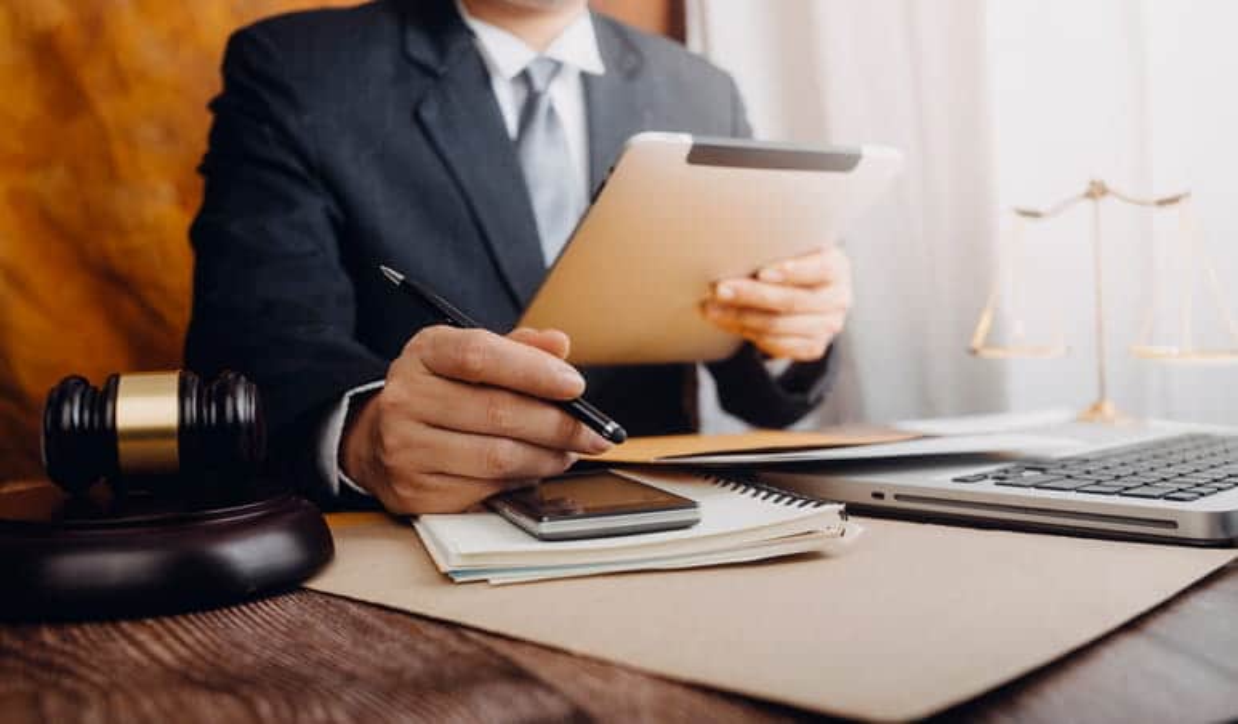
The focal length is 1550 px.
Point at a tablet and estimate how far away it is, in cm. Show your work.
Pixel: (694, 239)
Endpoints: (524, 325), (892, 149)
Size in pixels = √((892 - 524)² + (325 - 149)²) = 408 px
Actual size ≈ 23.0 cm
Distance = focal length · actual size / size in pixels = 1550 · 23.0 / 408 = 87.4 cm
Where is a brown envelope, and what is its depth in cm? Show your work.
Pixel: (747, 442)
Endpoints: (586, 458), (920, 436)
Size in pixels = √((920 - 586)² + (458 - 436)²) = 335 px
Actual size ≈ 17.5 cm
Distance = focal length · actual size / size in pixels = 1550 · 17.5 / 335 = 81.0 cm
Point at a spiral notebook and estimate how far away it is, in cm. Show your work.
Pixel: (702, 543)
Endpoints: (430, 553), (852, 524)
Size in pixels = √((852 - 430)² + (553 - 524)²) = 423 px
Actual size ≈ 17.8 cm
Distance = focal length · actual size / size in pixels = 1550 · 17.8 / 423 = 65.2 cm
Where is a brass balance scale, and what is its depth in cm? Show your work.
Pixel: (1149, 337)
Endpoints: (985, 305), (1222, 295)
Size in pixels = √((1222 - 985)² + (305 - 295)²) = 237 px
Actual size ≈ 16.0 cm
Distance = focal length · actual size / size in pixels = 1550 · 16.0 / 237 = 104.6 cm
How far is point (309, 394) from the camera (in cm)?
80.8
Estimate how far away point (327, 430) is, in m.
0.792
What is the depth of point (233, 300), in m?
0.909
